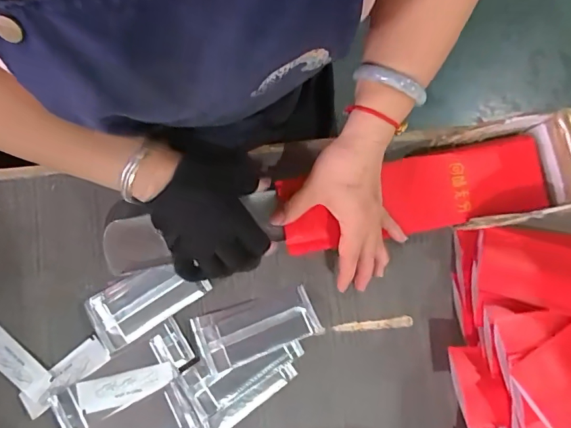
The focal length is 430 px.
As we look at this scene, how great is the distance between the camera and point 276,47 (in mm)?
280

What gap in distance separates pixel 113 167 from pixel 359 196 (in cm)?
23.3

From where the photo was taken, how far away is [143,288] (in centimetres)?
43.4

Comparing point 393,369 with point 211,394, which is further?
point 393,369

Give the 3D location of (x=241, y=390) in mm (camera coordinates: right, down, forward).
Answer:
(-46, 180, 433)

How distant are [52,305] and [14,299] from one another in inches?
1.54

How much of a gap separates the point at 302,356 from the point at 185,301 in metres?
0.14

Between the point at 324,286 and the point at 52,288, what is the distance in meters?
0.29

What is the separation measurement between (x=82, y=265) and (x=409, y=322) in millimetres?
352

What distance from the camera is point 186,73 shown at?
277mm

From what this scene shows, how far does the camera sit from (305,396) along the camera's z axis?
447 mm

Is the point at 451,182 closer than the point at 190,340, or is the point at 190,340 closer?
the point at 190,340

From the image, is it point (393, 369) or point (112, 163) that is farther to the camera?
point (393, 369)

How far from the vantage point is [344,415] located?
45.2 cm

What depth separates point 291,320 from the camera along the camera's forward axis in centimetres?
45.4

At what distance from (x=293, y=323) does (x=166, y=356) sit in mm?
135

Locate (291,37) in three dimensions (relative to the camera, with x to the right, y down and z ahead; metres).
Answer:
(0.002, -0.109, 0.279)

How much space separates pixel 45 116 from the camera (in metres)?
0.35

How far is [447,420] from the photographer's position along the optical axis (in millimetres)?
470

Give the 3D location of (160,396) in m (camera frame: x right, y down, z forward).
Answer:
(-0.125, 0.181, 0.414)

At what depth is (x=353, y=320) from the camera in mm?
471
